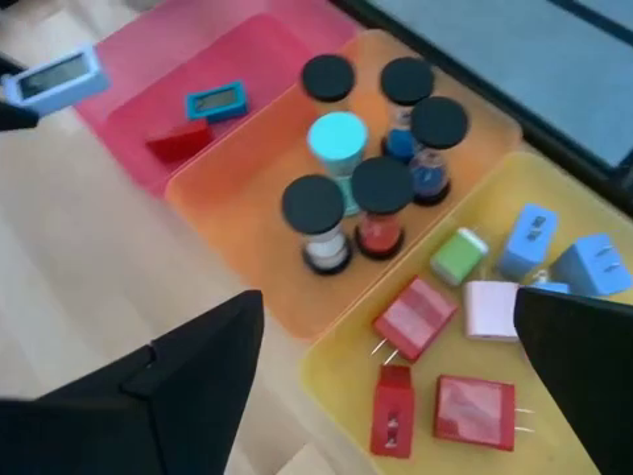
Q1. sideways offset the pale cube at pixel (492, 310) vs gripper
In millimetres, please. No need to be exact. Positive means left.
A1. -98

Q2. How far do the arm's fingertips sit from the yellow tray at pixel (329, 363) in millimetres? No need to be exact.
A2. 263

Q3. Give me the range from the camera to the green cube at pixel (458, 253). In millimetres, please. No need to be exact.
A3. 353

